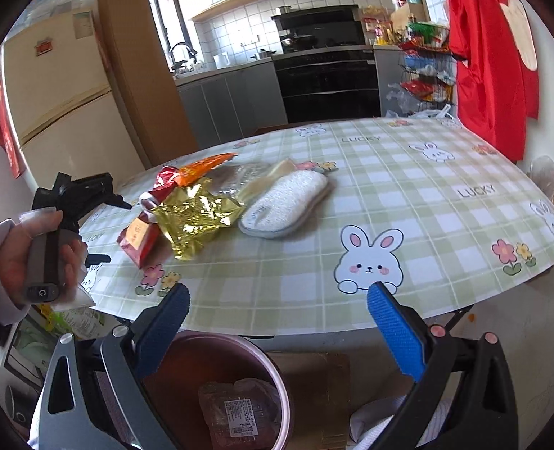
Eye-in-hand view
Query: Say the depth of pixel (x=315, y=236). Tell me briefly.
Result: Maybe 25.7 cm.
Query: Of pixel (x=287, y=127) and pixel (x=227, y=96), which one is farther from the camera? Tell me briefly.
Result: pixel (x=287, y=127)
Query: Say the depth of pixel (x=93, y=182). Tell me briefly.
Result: 21.7 cm from the camera.
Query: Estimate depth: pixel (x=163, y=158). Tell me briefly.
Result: Roughly 91.1 cm.
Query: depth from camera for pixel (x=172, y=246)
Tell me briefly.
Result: 28.9 cm from the camera.
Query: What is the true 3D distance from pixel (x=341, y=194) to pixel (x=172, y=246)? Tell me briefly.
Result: Roughly 25.2 cm.
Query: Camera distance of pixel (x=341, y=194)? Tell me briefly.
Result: Depth: 30.8 cm.
